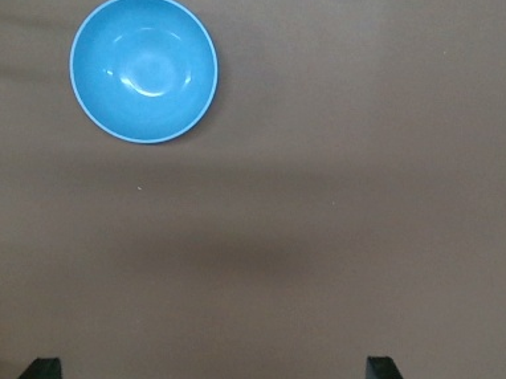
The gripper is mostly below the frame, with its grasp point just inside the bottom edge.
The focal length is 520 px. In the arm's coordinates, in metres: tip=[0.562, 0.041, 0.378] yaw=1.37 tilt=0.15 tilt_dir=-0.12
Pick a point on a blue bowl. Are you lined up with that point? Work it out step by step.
Blue bowl: at (142, 54)
Where the gripper would land: (233, 148)
Error right in the picture ≈ -0.087 m
Error up in the picture ≈ 0.098 m
Picture right, in the arm's axes = (cos(yaw), sin(yaw)) = (cos(1.37), sin(1.37)) = (0.199, 0.980)
Picture up, in the arm's axes = (-sin(yaw), cos(yaw)) = (-0.980, 0.199)
Move = error right × picture right + error up × picture up = -0.087 × (0.199, 0.980) + 0.098 × (-0.980, 0.199) = (-0.113, -0.066) m
New position = tip + move = (0.562, 0.041) + (-0.113, -0.066) = (0.449, -0.025) m
Distance to move = √((-0.113)² + (-0.066)²) = 0.131 m
Lined up (within 0.02 m)? 0.131 ≥ 0.02, so no
